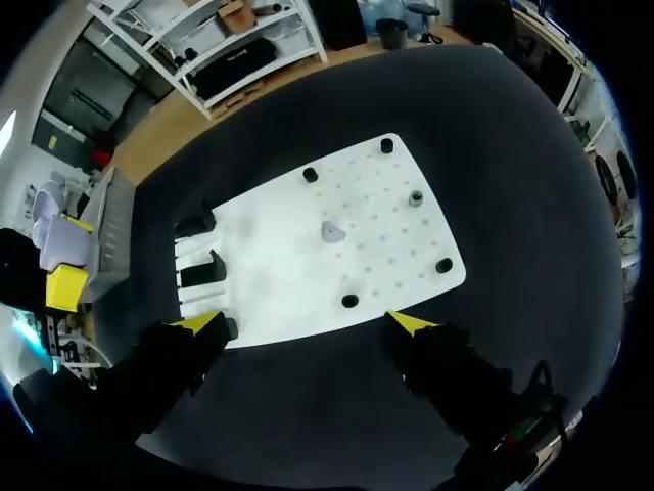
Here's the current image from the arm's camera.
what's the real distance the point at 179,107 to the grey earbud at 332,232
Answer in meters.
2.944 meters.
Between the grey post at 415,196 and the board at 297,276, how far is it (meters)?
0.123 meters.
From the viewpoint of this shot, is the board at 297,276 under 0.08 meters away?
No.
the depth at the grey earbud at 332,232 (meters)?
0.182 meters.
